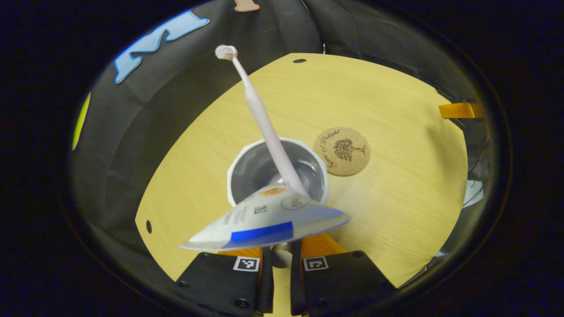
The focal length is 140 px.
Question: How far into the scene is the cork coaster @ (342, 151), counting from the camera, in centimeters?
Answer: 26.6 cm

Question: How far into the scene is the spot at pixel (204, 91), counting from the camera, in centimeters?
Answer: 37.7 cm

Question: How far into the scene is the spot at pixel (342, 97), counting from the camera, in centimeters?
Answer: 32.9 cm

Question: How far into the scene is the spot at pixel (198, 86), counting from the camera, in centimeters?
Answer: 34.4 cm

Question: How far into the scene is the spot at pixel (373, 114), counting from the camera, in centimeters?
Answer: 28.4 cm

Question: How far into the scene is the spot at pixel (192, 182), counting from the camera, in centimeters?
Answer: 33.0 cm

